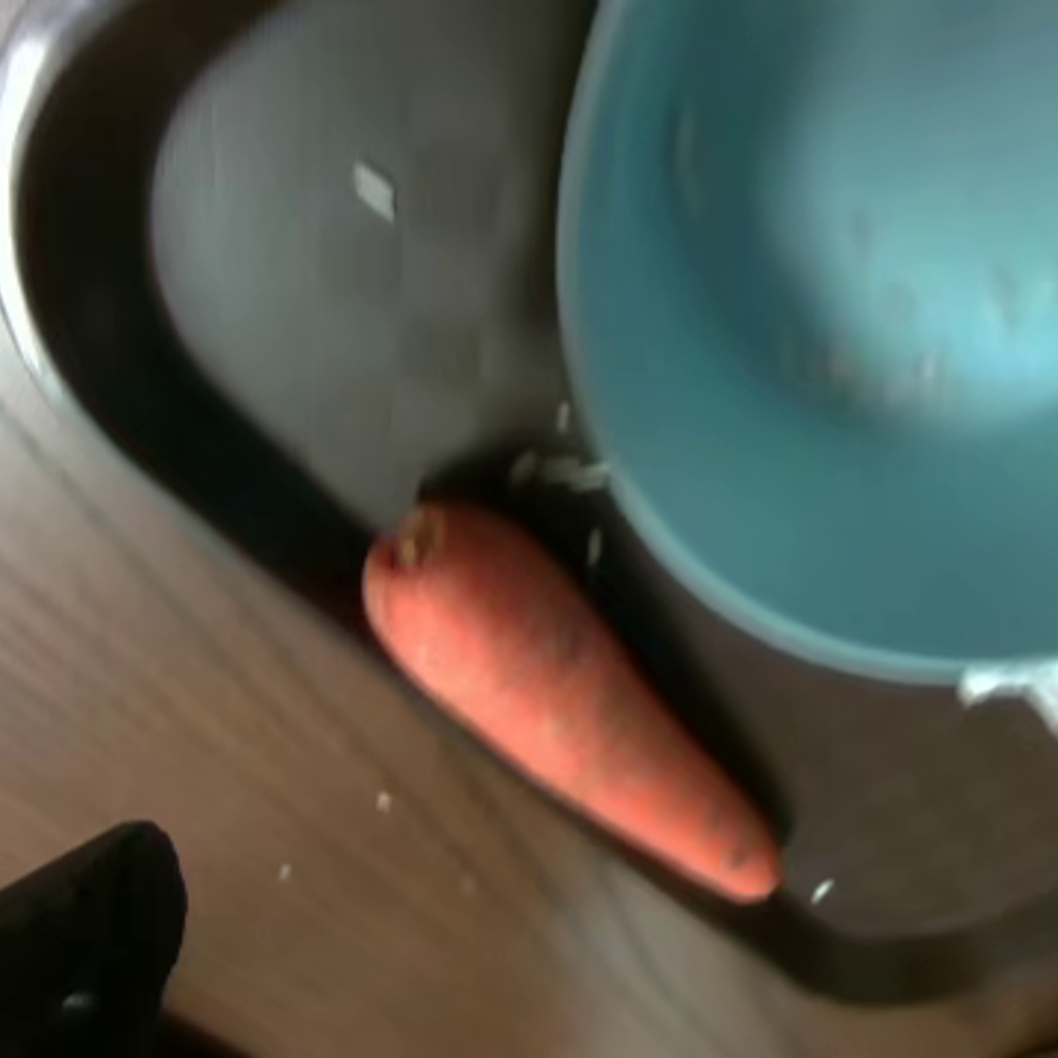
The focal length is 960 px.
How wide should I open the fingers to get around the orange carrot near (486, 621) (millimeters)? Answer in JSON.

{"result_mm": 26}

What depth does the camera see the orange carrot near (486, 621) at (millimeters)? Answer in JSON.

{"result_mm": 145}

